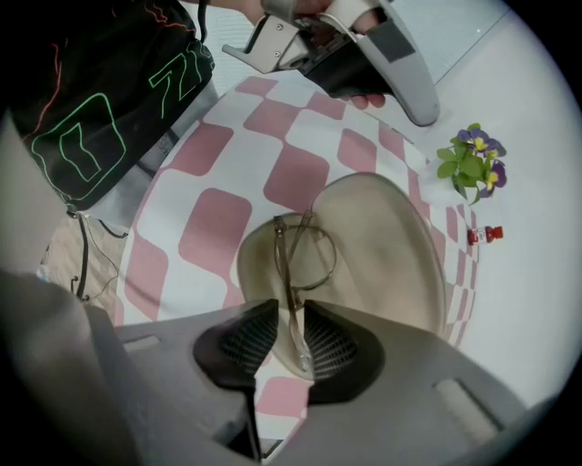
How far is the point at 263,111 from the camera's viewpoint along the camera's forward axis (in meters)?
0.19

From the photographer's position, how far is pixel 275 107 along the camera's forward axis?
0.639 feet

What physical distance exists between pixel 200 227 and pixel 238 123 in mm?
177

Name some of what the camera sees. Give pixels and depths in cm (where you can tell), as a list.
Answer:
- open beige glasses case [390,245]
- checked table [218,227]: 15.2 cm

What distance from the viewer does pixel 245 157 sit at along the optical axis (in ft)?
0.56

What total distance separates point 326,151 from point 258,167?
106 millimetres

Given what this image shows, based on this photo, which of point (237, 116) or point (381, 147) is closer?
point (237, 116)

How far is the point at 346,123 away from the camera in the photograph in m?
0.21

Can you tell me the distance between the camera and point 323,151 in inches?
7.50

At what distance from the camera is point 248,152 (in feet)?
0.57

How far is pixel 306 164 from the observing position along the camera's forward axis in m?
0.18

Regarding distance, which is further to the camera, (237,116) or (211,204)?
(237,116)

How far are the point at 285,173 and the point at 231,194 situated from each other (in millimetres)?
76

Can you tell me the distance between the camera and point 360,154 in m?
0.20

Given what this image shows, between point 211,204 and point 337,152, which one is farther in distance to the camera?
point 337,152

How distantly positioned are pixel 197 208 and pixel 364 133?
31.3 centimetres

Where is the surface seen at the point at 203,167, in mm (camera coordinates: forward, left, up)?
(161, 124, 92)

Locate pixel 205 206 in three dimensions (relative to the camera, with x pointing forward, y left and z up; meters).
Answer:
(0.154, 0.109, 0.035)
